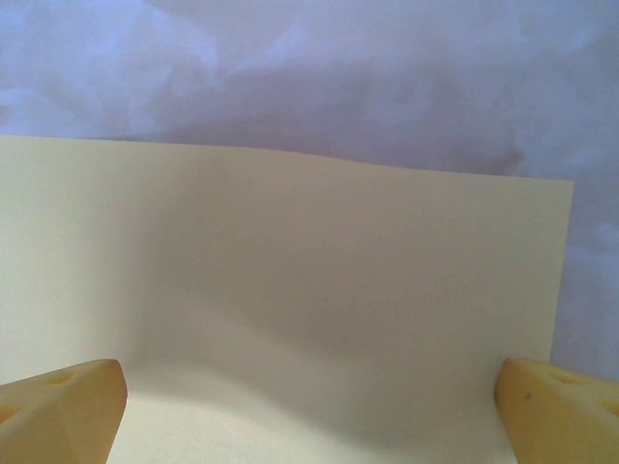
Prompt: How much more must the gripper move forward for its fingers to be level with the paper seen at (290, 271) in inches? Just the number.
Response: 0.6

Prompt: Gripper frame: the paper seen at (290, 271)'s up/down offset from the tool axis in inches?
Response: up: 0.9

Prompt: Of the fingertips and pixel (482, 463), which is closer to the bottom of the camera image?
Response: pixel (482, 463)

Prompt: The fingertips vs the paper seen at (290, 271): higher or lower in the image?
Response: lower

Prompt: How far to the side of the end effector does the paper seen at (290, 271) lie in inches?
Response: left: 0.2

